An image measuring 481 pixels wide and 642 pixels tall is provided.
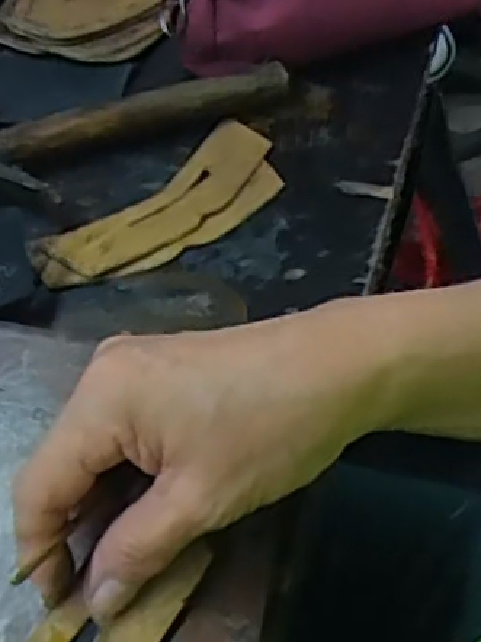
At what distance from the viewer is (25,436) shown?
13.44 inches

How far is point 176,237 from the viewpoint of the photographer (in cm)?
43.2

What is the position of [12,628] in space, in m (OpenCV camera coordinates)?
(-0.078, 0.105, 0.289)

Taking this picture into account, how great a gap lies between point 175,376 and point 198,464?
0.089 ft

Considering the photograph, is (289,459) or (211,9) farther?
(211,9)

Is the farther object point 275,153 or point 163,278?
point 275,153

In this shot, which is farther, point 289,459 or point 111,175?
point 111,175

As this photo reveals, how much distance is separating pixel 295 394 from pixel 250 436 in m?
0.018

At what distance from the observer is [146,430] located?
259 millimetres

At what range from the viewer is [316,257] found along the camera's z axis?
0.424 metres

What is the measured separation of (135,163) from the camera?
0.470 m

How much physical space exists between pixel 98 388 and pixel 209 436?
0.038m

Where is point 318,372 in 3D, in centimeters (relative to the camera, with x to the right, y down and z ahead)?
(2.3, 1.6, 26.0)

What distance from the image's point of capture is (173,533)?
0.874ft

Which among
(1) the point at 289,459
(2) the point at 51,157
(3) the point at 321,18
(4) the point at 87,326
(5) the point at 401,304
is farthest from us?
(3) the point at 321,18

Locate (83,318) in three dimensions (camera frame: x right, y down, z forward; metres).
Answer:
(-0.075, -0.001, 0.406)

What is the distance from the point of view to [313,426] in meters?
0.257

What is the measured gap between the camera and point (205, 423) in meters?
0.256

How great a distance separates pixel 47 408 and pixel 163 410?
110mm

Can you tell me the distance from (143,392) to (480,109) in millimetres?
1556

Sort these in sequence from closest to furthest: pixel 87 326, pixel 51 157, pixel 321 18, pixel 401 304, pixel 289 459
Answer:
pixel 289 459, pixel 401 304, pixel 87 326, pixel 51 157, pixel 321 18

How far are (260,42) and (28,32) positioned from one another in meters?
0.151

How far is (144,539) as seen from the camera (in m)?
0.269
